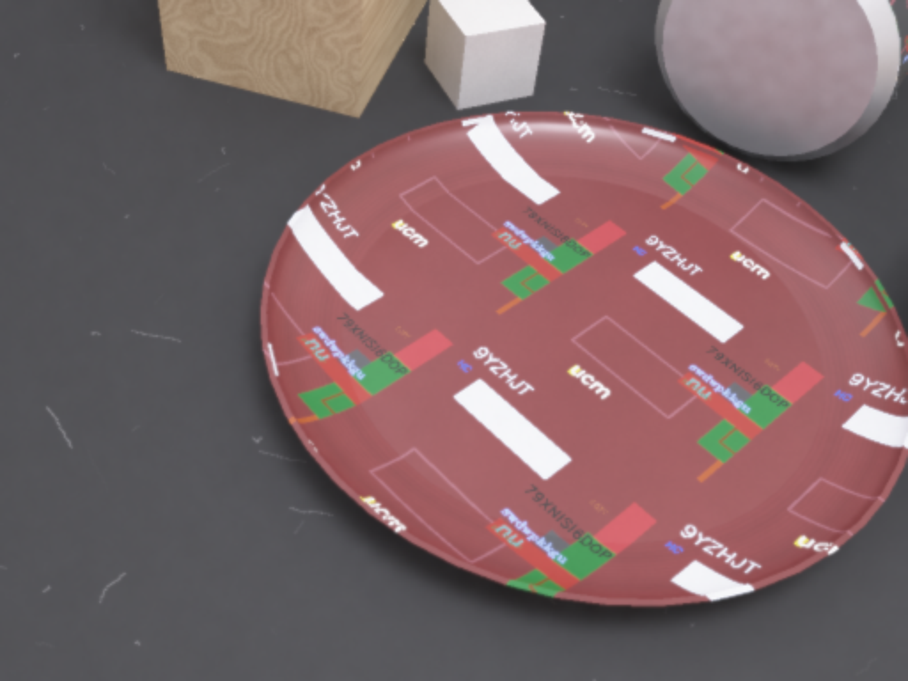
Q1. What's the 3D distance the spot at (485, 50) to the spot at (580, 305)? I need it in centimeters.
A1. 8.6

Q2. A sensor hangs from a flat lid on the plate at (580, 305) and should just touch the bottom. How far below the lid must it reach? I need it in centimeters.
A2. 0.8

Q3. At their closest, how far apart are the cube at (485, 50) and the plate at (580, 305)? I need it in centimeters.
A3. 1.7

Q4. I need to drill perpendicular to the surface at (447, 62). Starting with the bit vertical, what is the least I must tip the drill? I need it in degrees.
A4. 90

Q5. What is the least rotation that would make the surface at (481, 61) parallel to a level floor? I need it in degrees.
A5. 90

